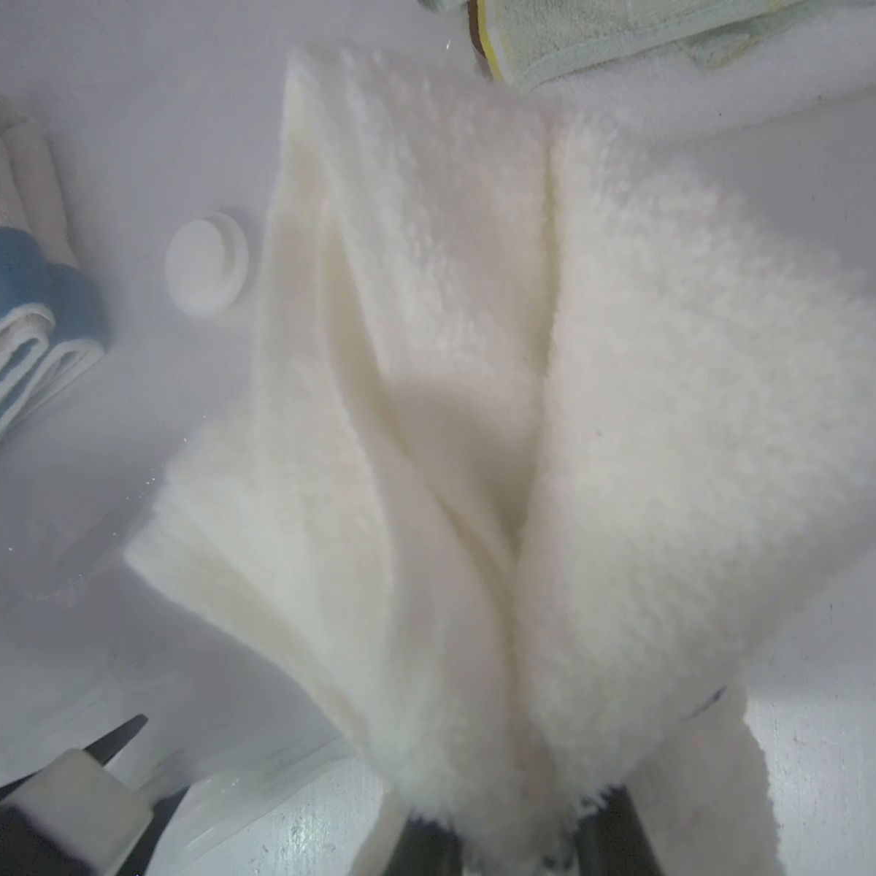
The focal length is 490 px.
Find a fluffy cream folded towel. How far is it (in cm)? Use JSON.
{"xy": [516, 379], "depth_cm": 7.7}
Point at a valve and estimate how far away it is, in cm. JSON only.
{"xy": [208, 260], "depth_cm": 26.4}
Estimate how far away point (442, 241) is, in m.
0.075
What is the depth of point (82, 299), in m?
0.295
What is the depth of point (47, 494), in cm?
30.6
